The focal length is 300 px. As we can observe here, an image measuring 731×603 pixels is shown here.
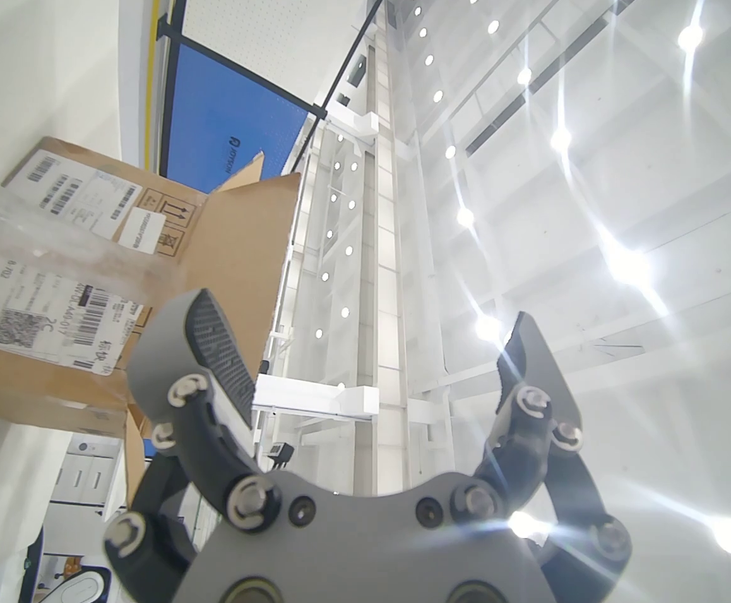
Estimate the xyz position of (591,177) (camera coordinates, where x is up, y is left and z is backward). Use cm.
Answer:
(149.0, -271.8, -349.4)

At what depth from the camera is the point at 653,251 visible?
9.761ft

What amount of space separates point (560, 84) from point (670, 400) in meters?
4.056

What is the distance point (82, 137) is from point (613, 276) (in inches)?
166.21

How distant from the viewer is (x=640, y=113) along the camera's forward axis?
10.009 ft

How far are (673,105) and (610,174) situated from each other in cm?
89.3

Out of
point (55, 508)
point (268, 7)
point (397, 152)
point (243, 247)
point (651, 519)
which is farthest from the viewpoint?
point (397, 152)

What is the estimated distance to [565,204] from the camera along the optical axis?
3668mm

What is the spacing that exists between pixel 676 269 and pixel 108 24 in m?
4.201

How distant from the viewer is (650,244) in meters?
2.999

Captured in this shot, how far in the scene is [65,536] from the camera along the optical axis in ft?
6.659

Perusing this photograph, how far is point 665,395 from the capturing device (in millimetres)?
2758

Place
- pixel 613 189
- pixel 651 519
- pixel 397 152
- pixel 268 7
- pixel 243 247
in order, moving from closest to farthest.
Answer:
pixel 243 247
pixel 268 7
pixel 651 519
pixel 613 189
pixel 397 152

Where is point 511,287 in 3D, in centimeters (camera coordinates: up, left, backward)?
(18.8, -198.1, -407.7)

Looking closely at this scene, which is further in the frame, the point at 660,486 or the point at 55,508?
the point at 660,486

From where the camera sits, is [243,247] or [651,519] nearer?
[243,247]

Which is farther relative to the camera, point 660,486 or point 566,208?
point 566,208

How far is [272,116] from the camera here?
2.247 metres

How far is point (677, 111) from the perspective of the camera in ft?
8.979

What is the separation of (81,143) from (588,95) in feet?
16.588

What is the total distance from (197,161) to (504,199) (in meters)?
3.892

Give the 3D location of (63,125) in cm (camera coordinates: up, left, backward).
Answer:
(18.1, 31.1, -28.3)

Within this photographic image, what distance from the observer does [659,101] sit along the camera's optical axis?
9.427 ft
